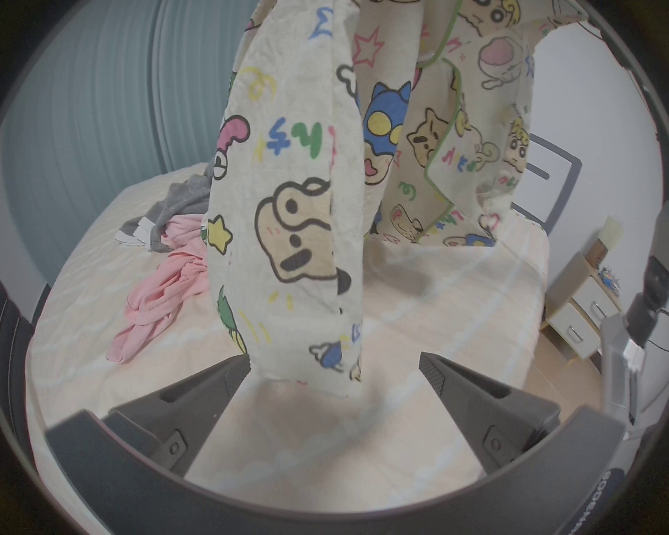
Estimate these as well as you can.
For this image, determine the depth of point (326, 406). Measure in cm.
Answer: The depth of point (326, 406) is 13.5 centimeters.
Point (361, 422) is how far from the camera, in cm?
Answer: In this image, the depth of point (361, 422) is roughly 12.5 centimeters.
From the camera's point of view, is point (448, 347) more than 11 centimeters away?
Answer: yes
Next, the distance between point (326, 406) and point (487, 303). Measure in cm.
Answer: Going straight from point (326, 406) to point (487, 303) covers 27.6 centimeters.
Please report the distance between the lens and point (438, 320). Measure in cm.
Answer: Point (438, 320) is at a depth of 20.9 centimeters.
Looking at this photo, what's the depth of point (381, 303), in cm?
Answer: Seen from the camera, point (381, 303) lies at a depth of 22.7 centimeters.
